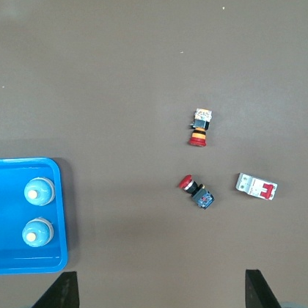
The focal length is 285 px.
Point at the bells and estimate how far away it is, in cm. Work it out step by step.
Position in the image: (39, 189)
Opposite edges: (39, 177), (39, 205)
Size in pixels = 205 − 177 = 28 px
True size ≈ 6.3 cm
Depth = focal length × true size ÷ size in pixels = 285 × 6.3 ÷ 28 = 64.1 cm
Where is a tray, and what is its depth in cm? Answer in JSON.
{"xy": [3, 268], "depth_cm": 65.2}
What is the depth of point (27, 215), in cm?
66.1
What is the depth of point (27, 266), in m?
0.65
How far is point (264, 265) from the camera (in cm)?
66.2
